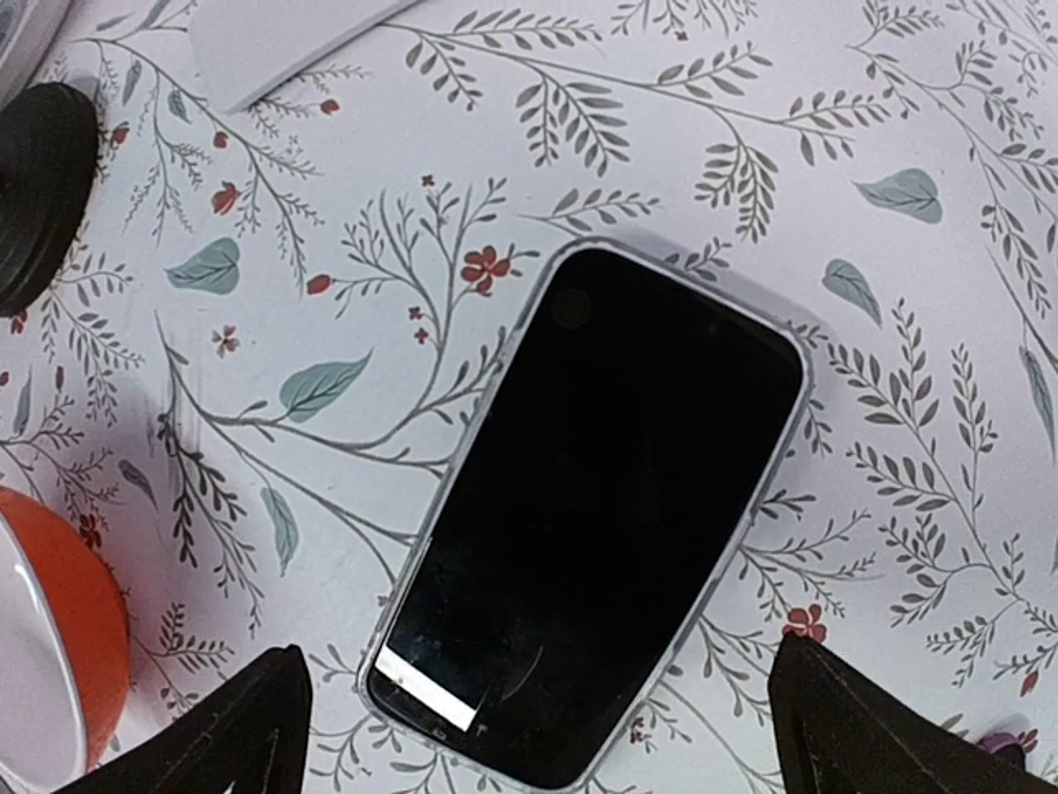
lens-to-phone distance: 13.8 centimetres
the phone physical width: 7.1 centimetres
